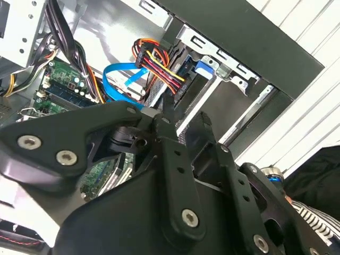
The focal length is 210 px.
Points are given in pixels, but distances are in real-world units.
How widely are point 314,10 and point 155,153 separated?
369 mm

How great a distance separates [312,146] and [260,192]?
0.422m

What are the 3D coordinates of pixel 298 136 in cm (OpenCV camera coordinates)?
(26.5, 2.0, 42.6)

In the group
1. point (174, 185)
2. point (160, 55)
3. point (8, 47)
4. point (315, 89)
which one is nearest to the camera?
point (174, 185)

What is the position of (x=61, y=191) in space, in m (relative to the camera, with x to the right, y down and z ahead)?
(-0.034, 0.020, 0.066)

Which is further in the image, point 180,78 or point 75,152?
point 180,78

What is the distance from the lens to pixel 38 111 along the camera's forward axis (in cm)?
34.9

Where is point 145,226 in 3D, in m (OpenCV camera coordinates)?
(-0.007, 0.030, 0.062)

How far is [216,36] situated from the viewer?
6.37 inches

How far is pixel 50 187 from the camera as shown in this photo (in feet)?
0.207

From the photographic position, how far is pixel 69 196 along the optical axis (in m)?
0.067

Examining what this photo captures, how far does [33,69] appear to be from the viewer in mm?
322

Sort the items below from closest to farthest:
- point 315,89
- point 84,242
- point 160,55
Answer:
1. point 84,242
2. point 160,55
3. point 315,89

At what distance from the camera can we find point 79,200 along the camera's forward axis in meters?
0.068

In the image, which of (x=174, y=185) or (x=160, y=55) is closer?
(x=174, y=185)

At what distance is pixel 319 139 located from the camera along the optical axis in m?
0.432

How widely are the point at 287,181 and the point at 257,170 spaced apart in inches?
29.37

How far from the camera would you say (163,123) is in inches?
4.47

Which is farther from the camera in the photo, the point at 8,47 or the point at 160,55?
the point at 160,55

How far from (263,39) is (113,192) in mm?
160

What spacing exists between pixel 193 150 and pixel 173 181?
0.195ft

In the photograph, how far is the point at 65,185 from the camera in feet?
0.211

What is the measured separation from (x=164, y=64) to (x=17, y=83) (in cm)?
25.6
